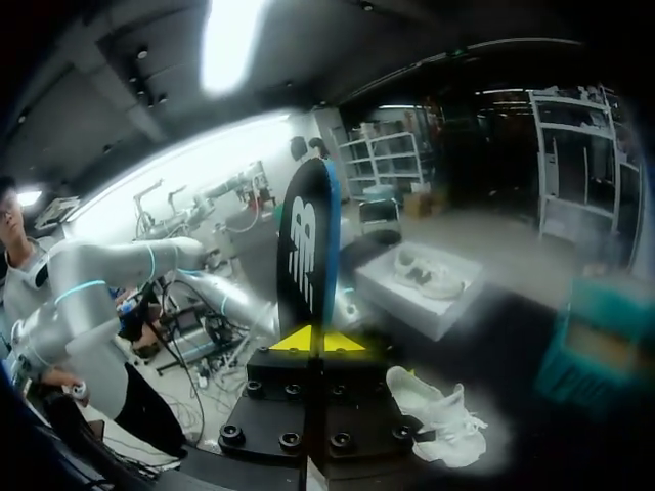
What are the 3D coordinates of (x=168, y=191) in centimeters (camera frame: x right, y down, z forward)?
(-292.6, -105.7, 330.7)

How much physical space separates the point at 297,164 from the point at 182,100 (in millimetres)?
2779

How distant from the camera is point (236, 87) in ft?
10.068

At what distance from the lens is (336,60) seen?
9.635 feet

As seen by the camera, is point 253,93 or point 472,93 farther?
point 253,93

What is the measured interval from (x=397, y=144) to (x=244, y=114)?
10.274 feet

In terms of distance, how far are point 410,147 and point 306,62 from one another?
2457 millimetres

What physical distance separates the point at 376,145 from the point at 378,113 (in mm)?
963

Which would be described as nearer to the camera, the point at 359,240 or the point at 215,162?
the point at 359,240

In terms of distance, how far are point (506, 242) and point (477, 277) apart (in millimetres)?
2198

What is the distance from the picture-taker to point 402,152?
3371 mm

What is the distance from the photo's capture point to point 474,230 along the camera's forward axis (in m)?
2.375

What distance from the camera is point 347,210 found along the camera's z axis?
180.04 inches

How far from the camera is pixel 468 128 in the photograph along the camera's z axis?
3.047 m

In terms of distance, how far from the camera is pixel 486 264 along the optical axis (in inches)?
68.11

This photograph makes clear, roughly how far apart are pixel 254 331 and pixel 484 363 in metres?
0.600

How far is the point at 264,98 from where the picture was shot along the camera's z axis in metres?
3.729

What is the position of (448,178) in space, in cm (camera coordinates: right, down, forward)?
(218.2, -116.4, 308.8)

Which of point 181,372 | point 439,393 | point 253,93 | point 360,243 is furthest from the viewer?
point 253,93

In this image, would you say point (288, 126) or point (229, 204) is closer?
point (229, 204)

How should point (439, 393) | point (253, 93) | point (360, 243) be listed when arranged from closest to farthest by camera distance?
point (439, 393)
point (360, 243)
point (253, 93)

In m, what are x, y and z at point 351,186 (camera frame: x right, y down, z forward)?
(0.723, -1.411, 4.907)

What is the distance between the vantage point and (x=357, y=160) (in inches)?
176.01
